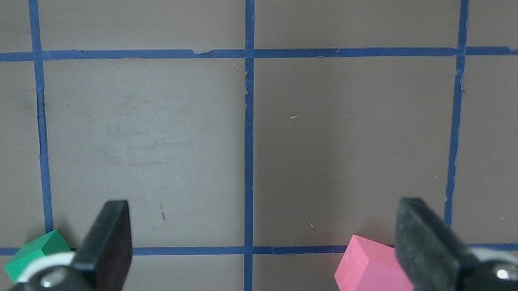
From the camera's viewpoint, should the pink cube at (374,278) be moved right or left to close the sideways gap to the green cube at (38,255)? left
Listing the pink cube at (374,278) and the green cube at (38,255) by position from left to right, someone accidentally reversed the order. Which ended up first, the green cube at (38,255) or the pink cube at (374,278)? the pink cube
